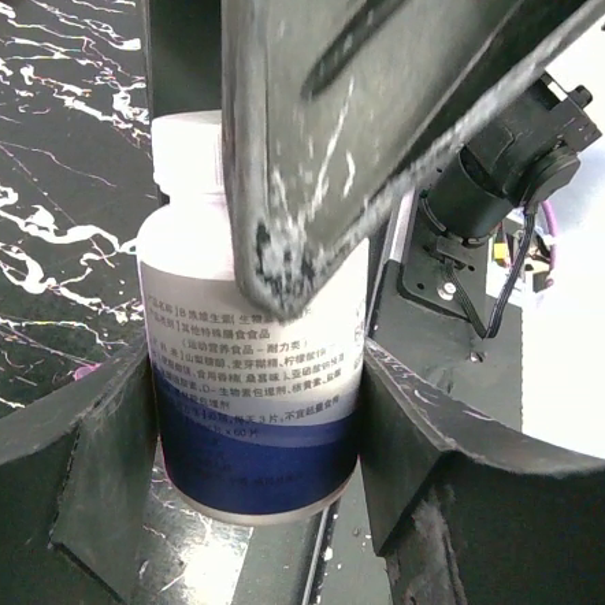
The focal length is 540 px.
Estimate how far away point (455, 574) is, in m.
0.071
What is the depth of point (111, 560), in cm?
9.8
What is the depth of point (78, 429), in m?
0.082
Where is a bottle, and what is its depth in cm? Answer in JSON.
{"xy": [251, 360], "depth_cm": 10.1}
